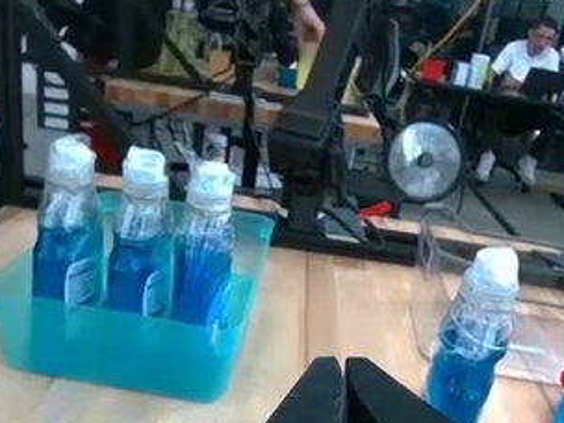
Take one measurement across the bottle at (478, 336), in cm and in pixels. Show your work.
True size ~ 3.7 cm
Edge pixels: (441, 324), (506, 346)
Size in pixels = sqrt((506 - 441)**2 + (346 - 324)**2) = 69 px
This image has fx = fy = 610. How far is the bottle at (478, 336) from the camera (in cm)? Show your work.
Distance from the camera = focal length * true size / size in pixels = 610 * 3.7 / 69 = 32.7 cm
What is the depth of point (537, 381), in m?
0.55
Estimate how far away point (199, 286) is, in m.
0.42
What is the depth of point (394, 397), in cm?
8.9
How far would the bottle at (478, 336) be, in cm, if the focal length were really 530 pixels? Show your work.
Distance from the camera = focal length * true size / size in pixels = 530 * 3.7 / 69 = 28.4 cm
